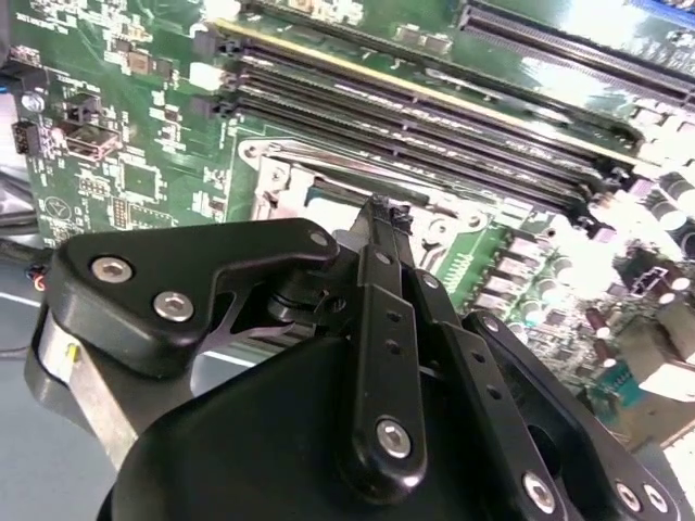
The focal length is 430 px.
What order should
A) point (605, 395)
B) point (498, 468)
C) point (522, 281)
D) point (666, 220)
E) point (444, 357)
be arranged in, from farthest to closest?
point (605, 395) > point (522, 281) > point (666, 220) > point (444, 357) > point (498, 468)

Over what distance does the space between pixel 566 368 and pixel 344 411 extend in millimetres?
194

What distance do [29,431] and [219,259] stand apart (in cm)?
18.1

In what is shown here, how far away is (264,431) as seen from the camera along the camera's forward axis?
0.063 meters

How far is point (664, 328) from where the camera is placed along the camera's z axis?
18.7 cm

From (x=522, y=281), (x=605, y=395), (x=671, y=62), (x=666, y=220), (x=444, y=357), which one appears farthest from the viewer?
(x=605, y=395)

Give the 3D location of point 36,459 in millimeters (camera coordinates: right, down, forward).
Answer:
(-142, 93, 196)

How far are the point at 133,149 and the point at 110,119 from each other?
1.3 cm

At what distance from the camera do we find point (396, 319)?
9.2 cm

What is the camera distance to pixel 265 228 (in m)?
0.105

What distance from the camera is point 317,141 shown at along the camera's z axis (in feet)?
0.536

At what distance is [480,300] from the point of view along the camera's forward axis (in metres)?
0.192

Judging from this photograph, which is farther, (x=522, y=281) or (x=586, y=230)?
(x=522, y=281)

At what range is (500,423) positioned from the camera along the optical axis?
7.4cm

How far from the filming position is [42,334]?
7.4 centimetres

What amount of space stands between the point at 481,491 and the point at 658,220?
0.143m

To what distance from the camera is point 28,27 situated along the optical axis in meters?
0.153

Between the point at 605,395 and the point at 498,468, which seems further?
the point at 605,395

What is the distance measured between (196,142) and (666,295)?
0.199 metres

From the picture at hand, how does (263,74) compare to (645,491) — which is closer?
(645,491)

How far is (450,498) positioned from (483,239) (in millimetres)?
130

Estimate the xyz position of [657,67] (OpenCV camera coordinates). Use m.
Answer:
(0.095, -0.058, 0.130)

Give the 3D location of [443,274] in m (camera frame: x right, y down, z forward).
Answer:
(0.044, 0.007, 0.194)
